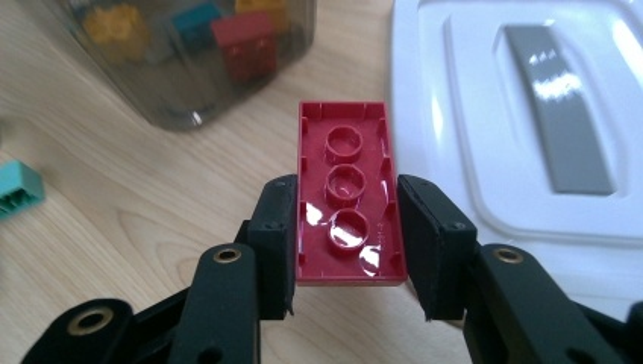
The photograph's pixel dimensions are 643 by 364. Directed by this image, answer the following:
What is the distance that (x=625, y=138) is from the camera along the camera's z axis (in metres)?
0.164

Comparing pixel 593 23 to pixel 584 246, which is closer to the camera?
pixel 584 246

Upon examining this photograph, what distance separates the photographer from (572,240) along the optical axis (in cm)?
13.8

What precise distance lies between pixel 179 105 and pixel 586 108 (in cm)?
21.3

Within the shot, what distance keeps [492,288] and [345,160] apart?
2.46 inches

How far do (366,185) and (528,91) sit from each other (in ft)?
0.437

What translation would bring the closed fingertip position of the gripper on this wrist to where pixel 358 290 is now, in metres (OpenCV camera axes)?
(0.007, 0.040, 0.029)

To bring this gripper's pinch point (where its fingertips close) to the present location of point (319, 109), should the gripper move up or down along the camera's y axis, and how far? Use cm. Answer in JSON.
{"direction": "up", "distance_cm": 3.5}

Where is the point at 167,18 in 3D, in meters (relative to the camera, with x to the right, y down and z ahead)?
(-0.062, -0.066, 0.132)

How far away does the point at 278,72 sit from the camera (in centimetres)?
20.9

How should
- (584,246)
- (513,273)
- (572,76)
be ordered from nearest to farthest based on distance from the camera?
(513,273) < (584,246) < (572,76)

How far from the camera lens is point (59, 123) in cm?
20.3

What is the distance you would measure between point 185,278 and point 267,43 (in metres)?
0.131

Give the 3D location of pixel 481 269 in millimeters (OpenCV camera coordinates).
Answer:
(34, 18, 68)

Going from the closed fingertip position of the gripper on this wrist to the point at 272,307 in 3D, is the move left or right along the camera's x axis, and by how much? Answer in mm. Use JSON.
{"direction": "left", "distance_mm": 20}

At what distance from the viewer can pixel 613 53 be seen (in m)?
0.198

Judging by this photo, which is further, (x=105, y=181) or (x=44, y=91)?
(x=44, y=91)

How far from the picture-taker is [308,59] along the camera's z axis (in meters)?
0.220

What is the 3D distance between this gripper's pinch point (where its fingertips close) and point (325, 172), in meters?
0.013

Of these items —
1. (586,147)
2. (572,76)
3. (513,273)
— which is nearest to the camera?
(513,273)

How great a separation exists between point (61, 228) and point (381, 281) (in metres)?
0.166

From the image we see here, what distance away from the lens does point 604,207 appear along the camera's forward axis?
0.474 feet

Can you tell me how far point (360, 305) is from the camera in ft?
0.454

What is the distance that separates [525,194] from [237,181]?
0.140 meters

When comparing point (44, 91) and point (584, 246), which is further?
point (44, 91)

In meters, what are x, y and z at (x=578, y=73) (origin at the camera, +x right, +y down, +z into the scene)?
(0.147, -0.062, 0.187)

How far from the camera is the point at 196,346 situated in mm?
48
